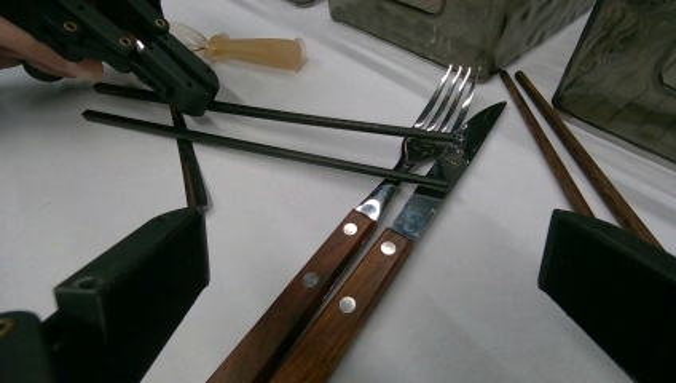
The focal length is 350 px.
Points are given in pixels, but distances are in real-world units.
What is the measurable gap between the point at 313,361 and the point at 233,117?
0.157m

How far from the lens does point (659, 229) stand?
13.7 centimetres

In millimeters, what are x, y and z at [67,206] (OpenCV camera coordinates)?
(-145, 8, 185)

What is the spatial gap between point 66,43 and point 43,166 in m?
0.081

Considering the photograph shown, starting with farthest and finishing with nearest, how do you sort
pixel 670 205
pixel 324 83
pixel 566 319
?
pixel 324 83, pixel 670 205, pixel 566 319

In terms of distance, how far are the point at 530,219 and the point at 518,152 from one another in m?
0.041

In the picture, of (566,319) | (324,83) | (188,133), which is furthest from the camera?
(324,83)

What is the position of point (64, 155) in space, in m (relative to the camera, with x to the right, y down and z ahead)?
(-0.169, -0.022, 0.213)

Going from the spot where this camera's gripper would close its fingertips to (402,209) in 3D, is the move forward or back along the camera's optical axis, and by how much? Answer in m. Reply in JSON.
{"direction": "forward", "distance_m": 0.038}

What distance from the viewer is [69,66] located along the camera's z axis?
192 mm

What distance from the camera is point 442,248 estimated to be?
144mm

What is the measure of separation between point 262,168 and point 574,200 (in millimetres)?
148

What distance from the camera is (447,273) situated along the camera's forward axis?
0.136 m

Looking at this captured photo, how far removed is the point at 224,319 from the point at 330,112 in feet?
0.419

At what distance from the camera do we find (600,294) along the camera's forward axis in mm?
73

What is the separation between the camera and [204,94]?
0.635 feet

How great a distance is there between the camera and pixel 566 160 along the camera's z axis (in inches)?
6.48

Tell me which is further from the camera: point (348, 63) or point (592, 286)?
point (348, 63)

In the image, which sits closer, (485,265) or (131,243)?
(131,243)

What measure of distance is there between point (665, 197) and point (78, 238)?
268 millimetres

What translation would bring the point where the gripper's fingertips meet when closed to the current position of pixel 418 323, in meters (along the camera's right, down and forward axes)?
(0.021, 0.041, 0.014)

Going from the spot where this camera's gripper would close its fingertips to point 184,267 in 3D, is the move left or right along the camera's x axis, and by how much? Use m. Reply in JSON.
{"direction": "left", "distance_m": 0.042}

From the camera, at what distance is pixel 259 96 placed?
0.227 metres

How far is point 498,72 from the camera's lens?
0.690 feet

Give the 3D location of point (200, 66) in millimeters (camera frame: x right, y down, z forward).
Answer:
(-79, -72, 198)

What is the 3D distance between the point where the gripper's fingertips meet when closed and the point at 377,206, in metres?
0.042

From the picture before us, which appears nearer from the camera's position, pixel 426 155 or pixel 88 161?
pixel 426 155
